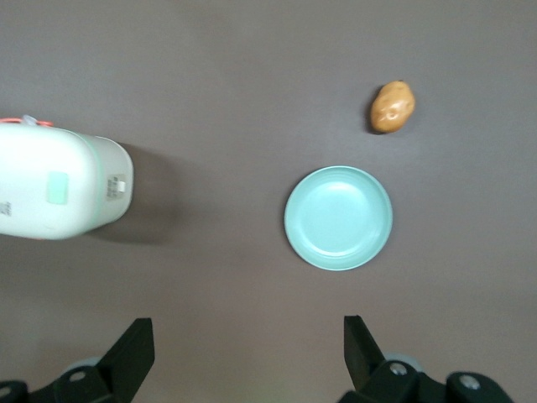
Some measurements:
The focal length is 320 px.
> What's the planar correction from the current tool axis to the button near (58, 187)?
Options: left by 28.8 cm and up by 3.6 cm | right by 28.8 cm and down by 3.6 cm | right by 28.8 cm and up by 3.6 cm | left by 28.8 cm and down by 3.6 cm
left by 28.8 cm and up by 3.6 cm
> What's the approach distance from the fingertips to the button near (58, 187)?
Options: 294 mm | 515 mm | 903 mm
294 mm
